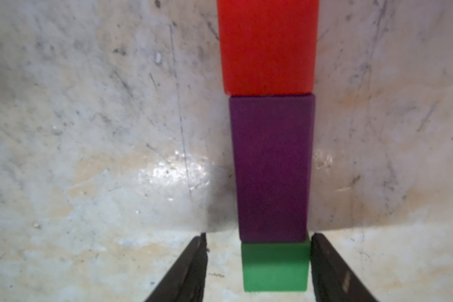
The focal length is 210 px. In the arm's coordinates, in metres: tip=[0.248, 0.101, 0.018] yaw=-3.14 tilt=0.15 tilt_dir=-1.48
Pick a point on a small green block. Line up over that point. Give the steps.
Small green block: pixel (274, 267)
Where the gripper would land: (256, 253)
Offset right in the picture: about 0.008 m
Offset up in the picture: about -0.005 m
Picture right, in the arm's axes = (cos(yaw), sin(yaw)) = (cos(-3.14), sin(-3.14)) = (-1.000, -0.002)
Picture up, in the arm's axes = (-sin(yaw), cos(yaw)) = (0.002, -1.000)
Move = offset right * picture right + offset up * picture up = 0.008 * (-1.000, -0.002) + (-0.005) * (0.002, -1.000) = (-0.008, 0.005) m
New position = tip + move = (0.248, 0.101) + (-0.008, 0.005) = (0.240, 0.106) m
Distance to move = sqrt((-0.008)^2 + 0.005^2) = 0.009 m
Already lined up (within 0.02 m)? 0.009 < 0.02, so yes
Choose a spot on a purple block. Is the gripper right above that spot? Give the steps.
Purple block: pixel (272, 166)
Where the gripper would land: (256, 253)
Offset right in the picture: about 0.006 m
Offset up in the picture: about 0.043 m
Picture right, in the arm's axes = (cos(yaw), sin(yaw)) = (cos(-3.14), sin(-3.14)) = (-1.000, -0.002)
Picture up, in the arm's axes = (-sin(yaw), cos(yaw)) = (0.002, -1.000)
Move = offset right * picture right + offset up * picture up = 0.006 * (-1.000, -0.002) + 0.043 * (0.002, -1.000) = (-0.006, -0.043) m
New position = tip + move = (0.248, 0.101) + (-0.006, -0.043) = (0.242, 0.058) m
Distance to move = sqrt((-0.006)^2 + (-0.043)^2) = 0.043 m
Lined up (within 0.02 m)? 0.043 >= 0.02, so no
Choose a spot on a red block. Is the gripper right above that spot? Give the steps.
Red block: pixel (267, 23)
Where the gripper would land: (256, 253)
Offset right in the picture: about 0.002 m
Offset up in the picture: about 0.088 m
Picture right, in the arm's axes = (cos(yaw), sin(yaw)) = (cos(-3.14), sin(-3.14)) = (-1.000, -0.002)
Picture up, in the arm's axes = (-sin(yaw), cos(yaw)) = (0.002, -1.000)
Move = offset right * picture right + offset up * picture up = 0.002 * (-1.000, -0.002) + 0.088 * (0.002, -1.000) = (-0.002, -0.088) m
New position = tip + move = (0.248, 0.101) + (-0.002, -0.088) = (0.246, 0.013) m
Distance to move = sqrt((-0.002)^2 + (-0.088)^2) = 0.088 m
Lined up (within 0.02 m)? 0.088 >= 0.02, so no
